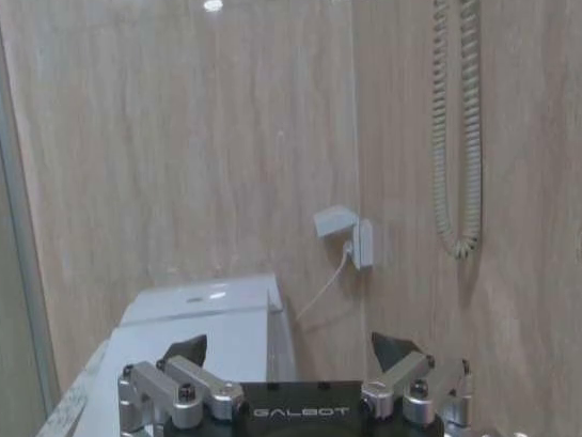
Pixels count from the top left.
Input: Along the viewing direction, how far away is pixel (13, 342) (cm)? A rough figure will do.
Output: 94
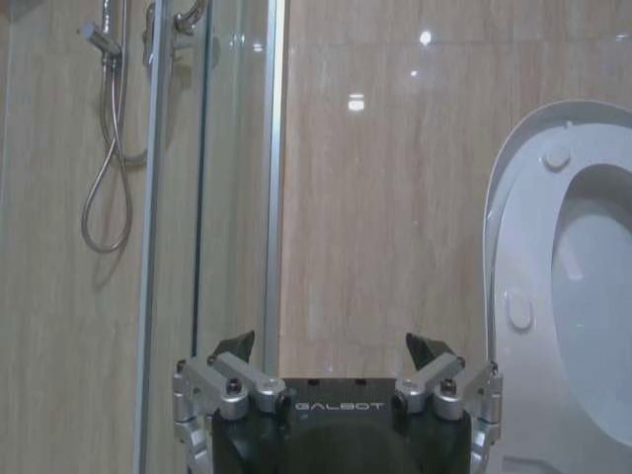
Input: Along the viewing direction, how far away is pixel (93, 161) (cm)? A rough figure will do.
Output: 90
